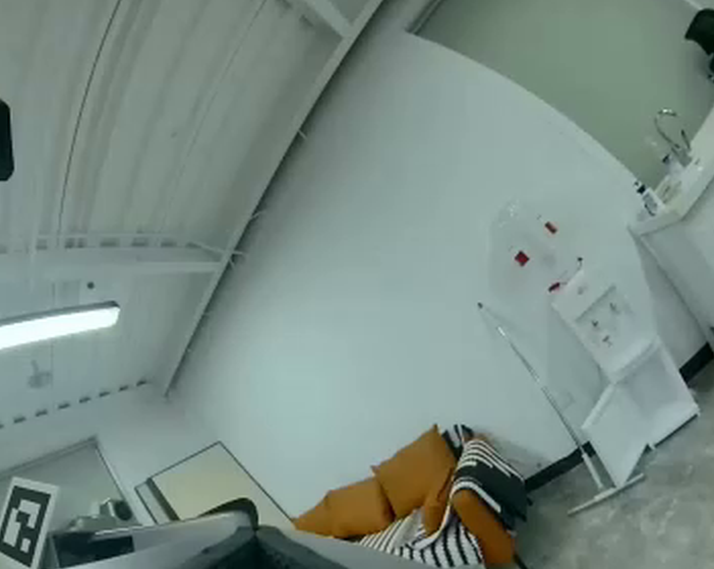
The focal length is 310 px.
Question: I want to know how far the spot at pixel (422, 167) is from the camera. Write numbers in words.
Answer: six feet

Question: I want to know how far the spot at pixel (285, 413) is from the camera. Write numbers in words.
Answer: eight feet

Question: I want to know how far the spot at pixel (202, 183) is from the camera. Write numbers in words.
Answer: seven feet

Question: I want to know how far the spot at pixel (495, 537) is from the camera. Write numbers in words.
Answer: three feet

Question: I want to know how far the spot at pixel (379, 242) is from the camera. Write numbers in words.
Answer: seven feet

